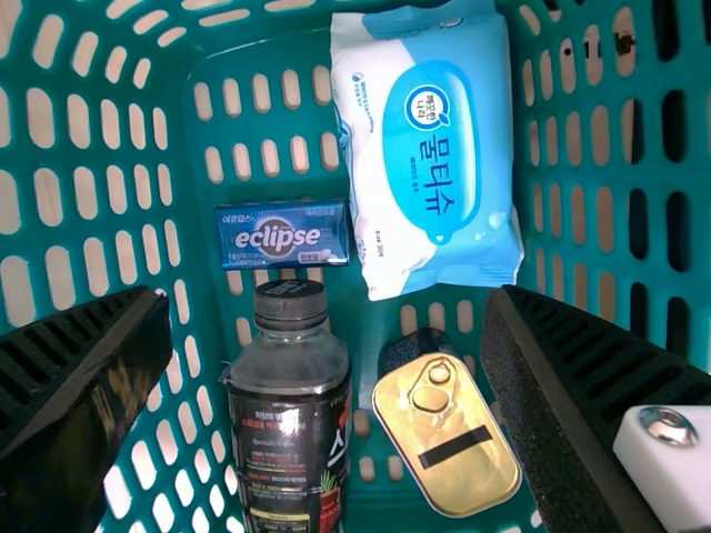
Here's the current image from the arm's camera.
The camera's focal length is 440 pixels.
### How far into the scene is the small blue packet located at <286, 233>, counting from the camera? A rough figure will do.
25 centimeters

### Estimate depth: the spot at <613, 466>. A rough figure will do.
6 centimeters

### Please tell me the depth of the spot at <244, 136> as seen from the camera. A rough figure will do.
26 centimeters

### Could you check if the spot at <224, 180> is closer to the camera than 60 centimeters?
yes

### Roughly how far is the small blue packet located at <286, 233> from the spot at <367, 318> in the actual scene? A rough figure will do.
8 centimeters

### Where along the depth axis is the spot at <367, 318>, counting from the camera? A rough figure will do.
28 centimeters

